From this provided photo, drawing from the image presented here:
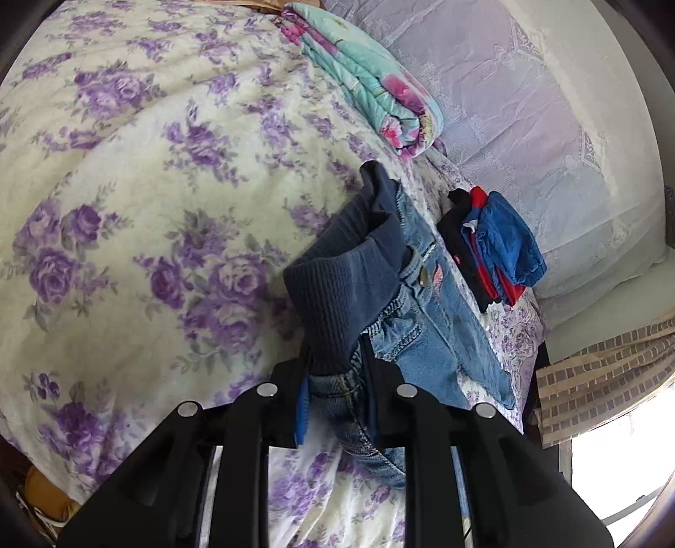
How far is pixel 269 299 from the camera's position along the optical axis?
0.12 m

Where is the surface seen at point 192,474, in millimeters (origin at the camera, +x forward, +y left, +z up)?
(44, 36, -50)

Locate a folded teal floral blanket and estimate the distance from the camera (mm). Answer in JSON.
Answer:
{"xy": [371, 84], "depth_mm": 386}

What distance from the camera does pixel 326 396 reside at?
103 mm

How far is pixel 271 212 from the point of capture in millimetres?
151

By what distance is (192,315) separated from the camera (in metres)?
0.10

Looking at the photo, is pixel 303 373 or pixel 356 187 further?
pixel 356 187

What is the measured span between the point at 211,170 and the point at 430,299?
0.20 metres

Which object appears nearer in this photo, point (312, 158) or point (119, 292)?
point (119, 292)

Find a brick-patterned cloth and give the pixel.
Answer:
(599, 371)

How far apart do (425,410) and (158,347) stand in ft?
0.31

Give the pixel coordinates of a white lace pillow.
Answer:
[549,118]

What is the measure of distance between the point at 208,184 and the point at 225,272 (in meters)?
0.05

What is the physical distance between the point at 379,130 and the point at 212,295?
0.44 meters

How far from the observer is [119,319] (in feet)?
0.23

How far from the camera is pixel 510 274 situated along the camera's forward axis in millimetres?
482

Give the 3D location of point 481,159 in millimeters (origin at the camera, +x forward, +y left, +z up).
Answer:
(715, -499, 399)

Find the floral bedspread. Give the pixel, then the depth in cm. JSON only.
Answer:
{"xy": [139, 236], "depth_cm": 8.5}

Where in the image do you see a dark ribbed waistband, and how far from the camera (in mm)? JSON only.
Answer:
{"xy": [338, 291], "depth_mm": 117}

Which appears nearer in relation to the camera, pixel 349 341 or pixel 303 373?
pixel 303 373

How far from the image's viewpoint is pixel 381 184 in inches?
8.71

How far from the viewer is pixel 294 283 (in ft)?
0.38
